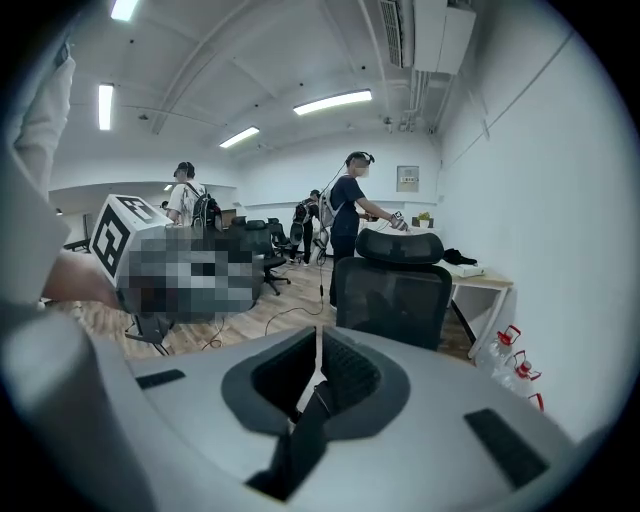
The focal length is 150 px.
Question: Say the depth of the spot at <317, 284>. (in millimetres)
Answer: About 2423 millimetres.

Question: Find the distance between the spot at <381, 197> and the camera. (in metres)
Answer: Roughly 2.955 metres from the viewpoint.

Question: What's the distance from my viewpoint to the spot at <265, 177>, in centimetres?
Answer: Roughly 398.7 centimetres from the viewpoint.

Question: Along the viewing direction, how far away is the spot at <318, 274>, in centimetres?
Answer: Looks like 284.2 centimetres.

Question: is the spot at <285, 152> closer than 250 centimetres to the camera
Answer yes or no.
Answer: no

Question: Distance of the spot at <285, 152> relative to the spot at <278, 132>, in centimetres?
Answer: They're about 59.0 centimetres apart.

